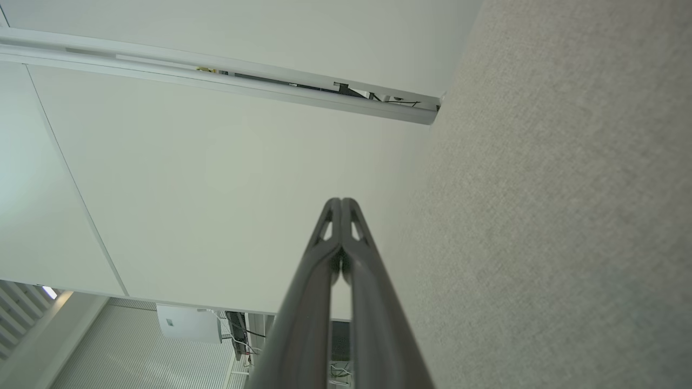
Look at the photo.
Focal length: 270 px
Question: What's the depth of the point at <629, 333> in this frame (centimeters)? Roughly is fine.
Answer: The camera is 11 centimeters from the point at <629, 333>.

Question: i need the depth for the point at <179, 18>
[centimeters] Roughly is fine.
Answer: It's about 57 centimeters away.

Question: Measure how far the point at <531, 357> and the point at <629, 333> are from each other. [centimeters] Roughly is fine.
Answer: Around 6 centimeters.

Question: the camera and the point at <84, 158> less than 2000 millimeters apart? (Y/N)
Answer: Y

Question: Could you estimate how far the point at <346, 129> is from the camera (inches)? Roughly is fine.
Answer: Estimated at 28 inches.

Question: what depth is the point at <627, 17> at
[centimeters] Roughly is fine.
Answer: 12 centimeters.

